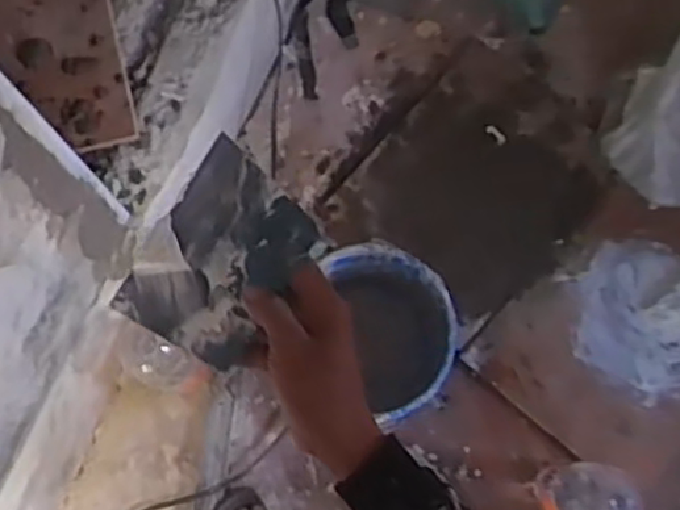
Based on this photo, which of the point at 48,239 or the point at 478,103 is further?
the point at 478,103

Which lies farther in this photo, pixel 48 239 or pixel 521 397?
pixel 521 397

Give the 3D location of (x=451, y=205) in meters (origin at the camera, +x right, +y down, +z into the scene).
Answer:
(0.225, -0.099, 1.760)

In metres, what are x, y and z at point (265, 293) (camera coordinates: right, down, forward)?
(-0.050, 0.026, 0.585)

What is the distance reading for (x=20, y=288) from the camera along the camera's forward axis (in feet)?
3.302

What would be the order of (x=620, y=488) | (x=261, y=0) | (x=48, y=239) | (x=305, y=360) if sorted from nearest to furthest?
(x=305, y=360) → (x=48, y=239) → (x=620, y=488) → (x=261, y=0)

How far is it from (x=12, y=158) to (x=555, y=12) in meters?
1.165

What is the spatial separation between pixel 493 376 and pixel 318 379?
1.081m

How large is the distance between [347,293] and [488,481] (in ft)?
1.416

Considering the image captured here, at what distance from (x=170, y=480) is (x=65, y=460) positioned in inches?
6.93

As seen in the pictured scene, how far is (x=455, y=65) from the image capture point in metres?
1.642

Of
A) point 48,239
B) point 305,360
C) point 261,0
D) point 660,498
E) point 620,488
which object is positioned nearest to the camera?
point 305,360

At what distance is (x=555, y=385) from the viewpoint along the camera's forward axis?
1.605m

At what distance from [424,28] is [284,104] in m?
0.317

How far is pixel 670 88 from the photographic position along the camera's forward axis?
1656 millimetres

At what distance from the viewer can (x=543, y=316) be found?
162.1 centimetres

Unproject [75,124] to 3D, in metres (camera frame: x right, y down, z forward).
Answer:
(-0.390, -0.193, 1.295)

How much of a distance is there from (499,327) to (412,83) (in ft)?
1.595

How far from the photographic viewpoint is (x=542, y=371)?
1603 mm

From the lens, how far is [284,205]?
0.586 metres

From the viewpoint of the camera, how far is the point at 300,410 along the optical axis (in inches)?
21.90

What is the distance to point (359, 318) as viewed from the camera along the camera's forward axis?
1514 mm

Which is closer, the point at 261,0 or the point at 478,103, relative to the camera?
the point at 261,0
